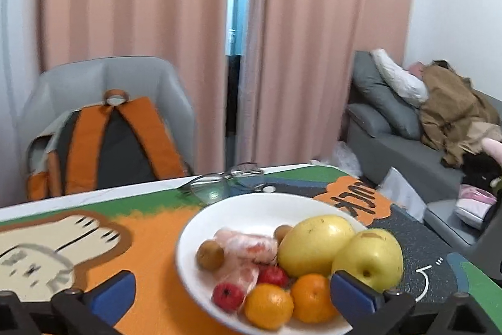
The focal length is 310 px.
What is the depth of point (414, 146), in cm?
159.5
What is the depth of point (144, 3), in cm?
114.4
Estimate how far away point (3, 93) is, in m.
0.693
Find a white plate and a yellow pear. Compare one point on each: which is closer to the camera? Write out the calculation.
White plate: at (254, 212), depth ≈ 34.0 cm
Yellow pear: at (310, 248), depth ≈ 25.5 cm
Depths: 25.5 < 34.0
Closer to the camera: yellow pear
